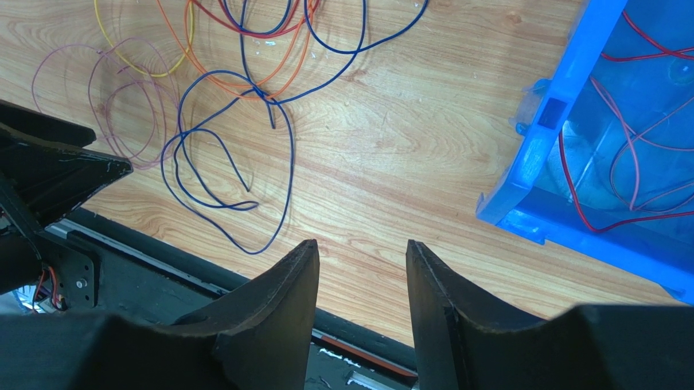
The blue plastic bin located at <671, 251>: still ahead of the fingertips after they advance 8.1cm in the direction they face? no
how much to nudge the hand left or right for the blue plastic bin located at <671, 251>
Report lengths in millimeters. 180 right
